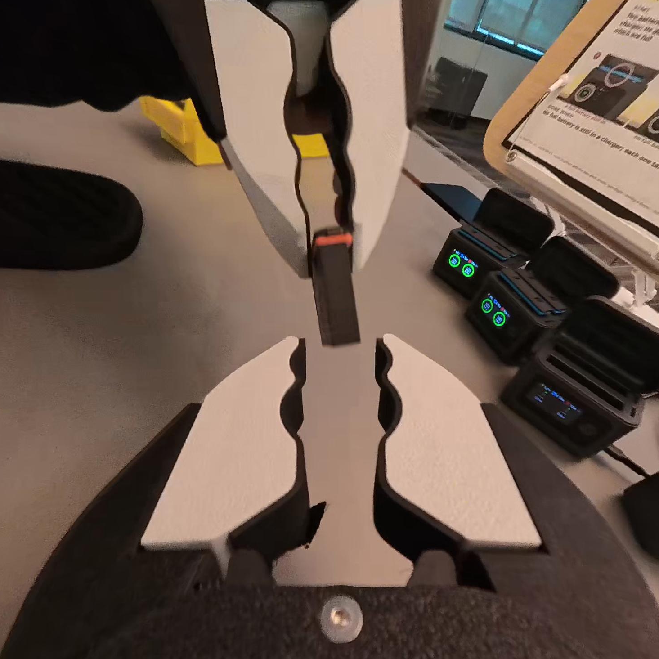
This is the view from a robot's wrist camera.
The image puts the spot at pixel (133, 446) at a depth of 19 centimeters.
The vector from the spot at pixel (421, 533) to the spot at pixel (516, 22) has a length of 593 centimeters.
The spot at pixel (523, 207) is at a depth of 36 centimeters.
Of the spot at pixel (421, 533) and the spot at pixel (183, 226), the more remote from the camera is the spot at pixel (183, 226).
